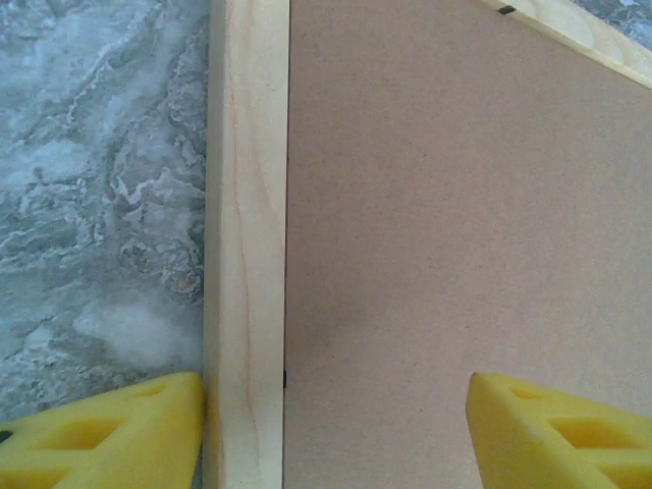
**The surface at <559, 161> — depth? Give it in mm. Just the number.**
167

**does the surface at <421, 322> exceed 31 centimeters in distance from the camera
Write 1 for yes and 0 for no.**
0

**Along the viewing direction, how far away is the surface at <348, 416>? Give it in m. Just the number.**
0.117

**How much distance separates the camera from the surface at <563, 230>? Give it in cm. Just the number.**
17.0

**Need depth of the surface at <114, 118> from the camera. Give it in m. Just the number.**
0.087

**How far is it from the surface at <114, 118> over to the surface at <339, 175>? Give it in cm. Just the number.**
5.7

